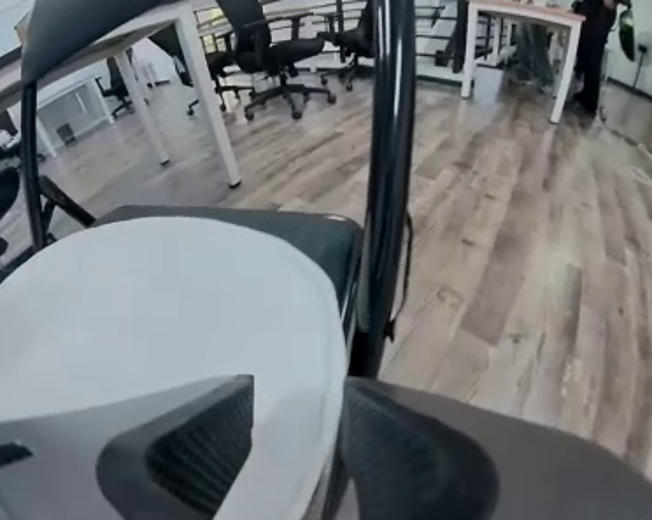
point (468, 91) depth from viewpoint: 168 cm.
closer: point (279, 165) or point (106, 76): Point (279, 165).
camera range gap point (439, 303) over point (381, 177): 51 cm.
point (156, 118) depth estimate: 217 cm.
depth of point (174, 144): 154 cm.
range point (156, 118) to point (468, 91): 285 cm.
distance from point (174, 144) to point (381, 177): 191 cm.
